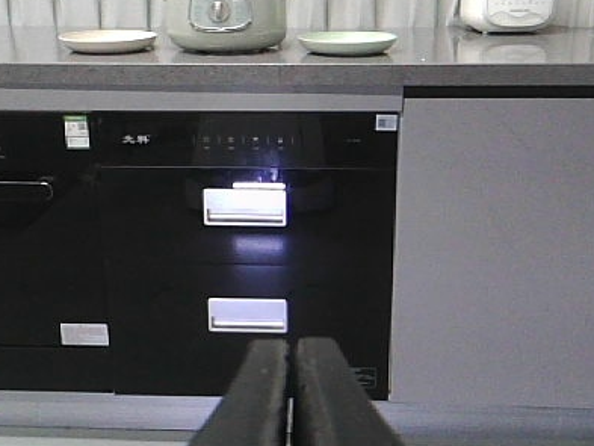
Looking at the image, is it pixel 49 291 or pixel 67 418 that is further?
pixel 67 418

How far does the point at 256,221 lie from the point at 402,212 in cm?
28.7

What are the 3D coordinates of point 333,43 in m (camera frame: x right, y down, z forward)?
(0.069, -0.340, 1.403)

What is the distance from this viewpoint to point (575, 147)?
137.3cm

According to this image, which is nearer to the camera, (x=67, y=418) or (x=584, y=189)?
(x=584, y=189)

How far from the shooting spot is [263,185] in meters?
1.443

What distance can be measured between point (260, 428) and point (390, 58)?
136.6 centimetres

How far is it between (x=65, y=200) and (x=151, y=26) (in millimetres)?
698

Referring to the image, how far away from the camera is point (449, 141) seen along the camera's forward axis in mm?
1382

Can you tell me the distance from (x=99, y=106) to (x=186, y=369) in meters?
0.587

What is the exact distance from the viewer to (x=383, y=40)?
143.3 cm

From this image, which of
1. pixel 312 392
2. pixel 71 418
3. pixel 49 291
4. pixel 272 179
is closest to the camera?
pixel 312 392

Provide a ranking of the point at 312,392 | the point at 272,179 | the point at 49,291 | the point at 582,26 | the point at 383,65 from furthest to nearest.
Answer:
the point at 582,26, the point at 49,291, the point at 272,179, the point at 383,65, the point at 312,392

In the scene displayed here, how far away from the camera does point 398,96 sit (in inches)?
53.72

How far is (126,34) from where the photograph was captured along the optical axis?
62.98 inches

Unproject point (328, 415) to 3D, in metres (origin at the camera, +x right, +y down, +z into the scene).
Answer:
(0.004, 0.023, 0.091)

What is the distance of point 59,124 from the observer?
1.418 meters

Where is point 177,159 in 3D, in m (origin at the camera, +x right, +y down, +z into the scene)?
(-0.229, -0.123, 1.432)

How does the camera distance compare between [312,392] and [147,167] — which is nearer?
[312,392]

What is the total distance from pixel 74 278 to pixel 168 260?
20.1 centimetres

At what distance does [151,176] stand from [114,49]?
262 millimetres

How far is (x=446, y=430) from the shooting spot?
1625 mm

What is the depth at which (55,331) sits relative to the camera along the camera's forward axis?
5.198ft
